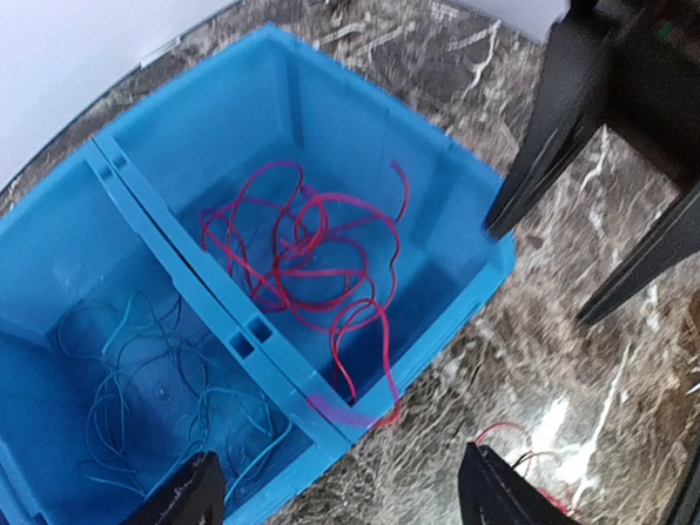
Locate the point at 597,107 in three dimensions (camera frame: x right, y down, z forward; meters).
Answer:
(0.094, -0.058, 0.125)

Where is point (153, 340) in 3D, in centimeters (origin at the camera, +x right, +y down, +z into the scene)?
(-14.6, 5.8, 27.3)

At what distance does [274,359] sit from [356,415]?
0.06 m

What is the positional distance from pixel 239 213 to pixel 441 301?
17.3cm

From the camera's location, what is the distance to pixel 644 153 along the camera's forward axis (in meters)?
0.13

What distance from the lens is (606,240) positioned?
0.32 metres

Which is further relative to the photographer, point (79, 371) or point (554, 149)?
point (79, 371)

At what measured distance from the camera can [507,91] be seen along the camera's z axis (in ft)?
1.29

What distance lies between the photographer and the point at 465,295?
240 millimetres

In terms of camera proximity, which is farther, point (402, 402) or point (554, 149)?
point (402, 402)

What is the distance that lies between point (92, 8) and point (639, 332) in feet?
2.10

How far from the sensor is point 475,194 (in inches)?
8.58

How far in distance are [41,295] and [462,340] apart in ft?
1.05

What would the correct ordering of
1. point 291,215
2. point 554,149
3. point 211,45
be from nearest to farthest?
point 554,149 < point 291,215 < point 211,45

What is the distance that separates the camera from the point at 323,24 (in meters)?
0.43

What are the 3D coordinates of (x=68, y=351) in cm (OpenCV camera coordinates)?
(-22.5, 7.3, 26.3)

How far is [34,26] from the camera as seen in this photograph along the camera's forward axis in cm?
27.6

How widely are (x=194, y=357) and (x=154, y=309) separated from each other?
2.02 inches

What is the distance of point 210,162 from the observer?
306 mm

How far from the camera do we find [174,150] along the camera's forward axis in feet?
0.87

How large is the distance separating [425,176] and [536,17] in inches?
17.21

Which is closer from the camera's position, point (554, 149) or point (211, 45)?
point (554, 149)

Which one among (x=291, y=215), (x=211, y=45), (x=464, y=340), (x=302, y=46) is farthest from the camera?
(x=211, y=45)
